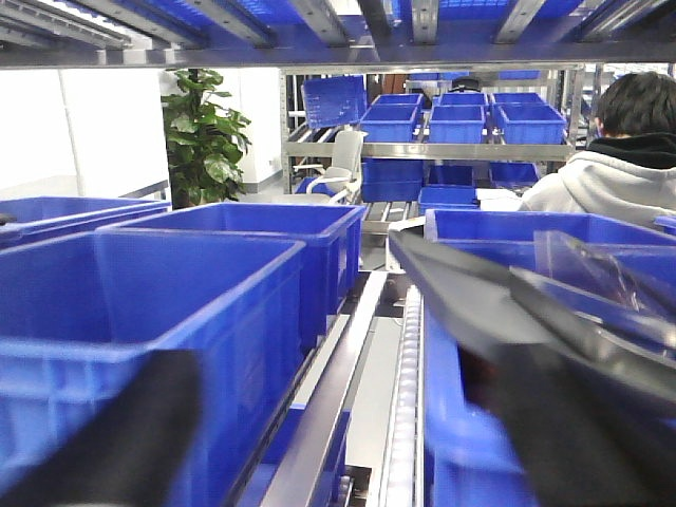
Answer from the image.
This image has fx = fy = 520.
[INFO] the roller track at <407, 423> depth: 554 millimetres
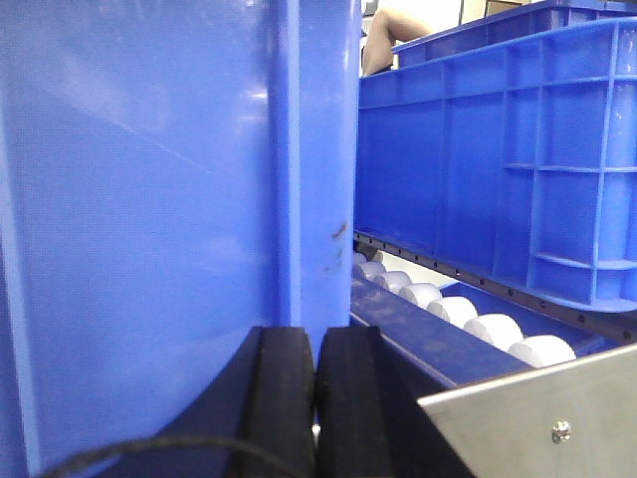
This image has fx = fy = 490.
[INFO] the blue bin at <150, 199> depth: 176 millimetres
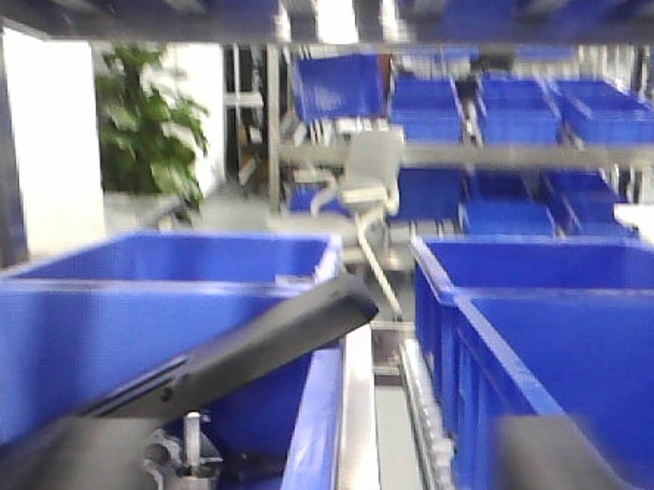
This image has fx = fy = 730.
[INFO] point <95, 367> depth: 694 millimetres
